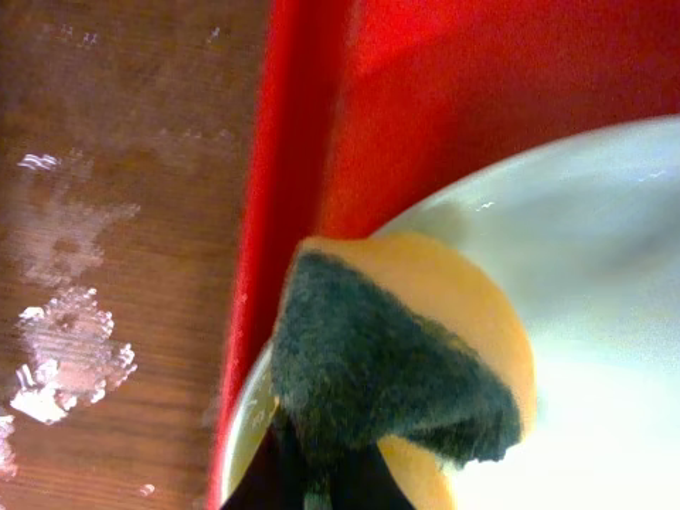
Depth of point x=514, y=323 from the viewer? Answer in a sentence.
I'd say 112 millimetres.
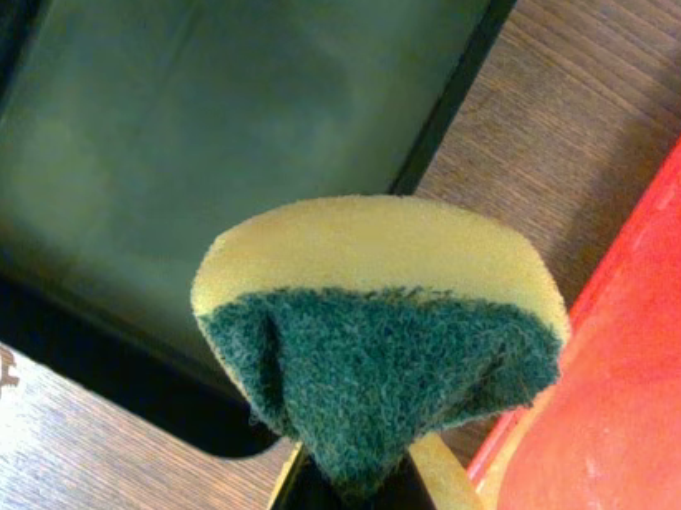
Depth of point x=469, y=30 from the viewer? Answer in a sentence.
I'd say 223 millimetres.
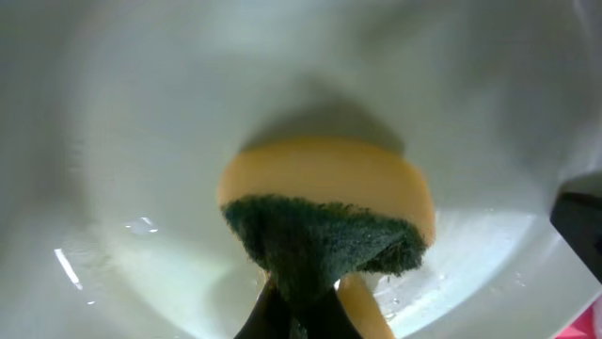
Depth of point x=95, y=309 from the viewer? Answer in a sentence.
I'd say 94 millimetres.
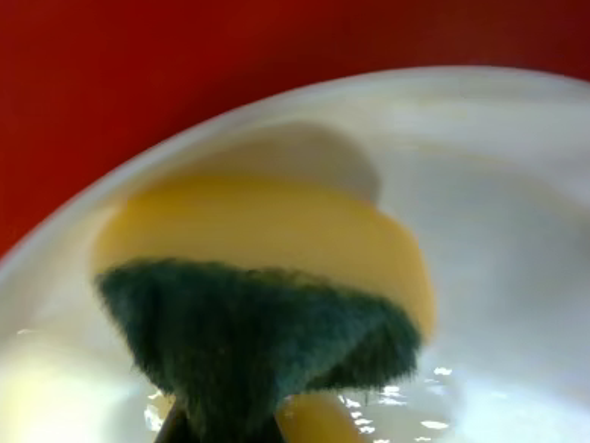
Depth of point x=109, y=399 from the viewer? Answer in a sentence.
I'd say 97 millimetres.
